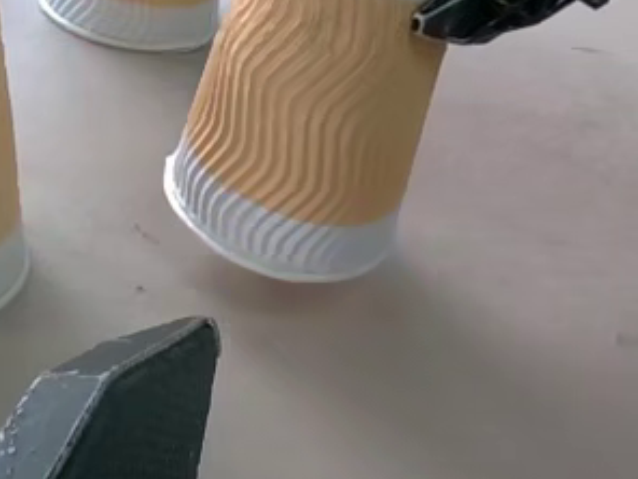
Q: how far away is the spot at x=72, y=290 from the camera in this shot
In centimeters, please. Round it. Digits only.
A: 24
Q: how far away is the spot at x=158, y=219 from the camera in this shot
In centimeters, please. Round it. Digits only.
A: 27
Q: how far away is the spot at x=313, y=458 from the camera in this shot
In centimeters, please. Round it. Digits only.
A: 21
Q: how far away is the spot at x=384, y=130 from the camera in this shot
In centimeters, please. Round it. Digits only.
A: 23
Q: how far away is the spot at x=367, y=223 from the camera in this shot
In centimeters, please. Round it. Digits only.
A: 24
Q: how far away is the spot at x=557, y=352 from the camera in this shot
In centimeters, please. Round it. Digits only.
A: 27
